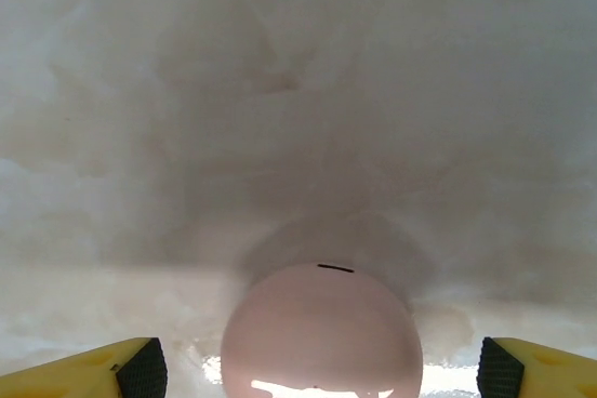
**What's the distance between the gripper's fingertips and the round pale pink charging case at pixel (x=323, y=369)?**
roughly 3 mm

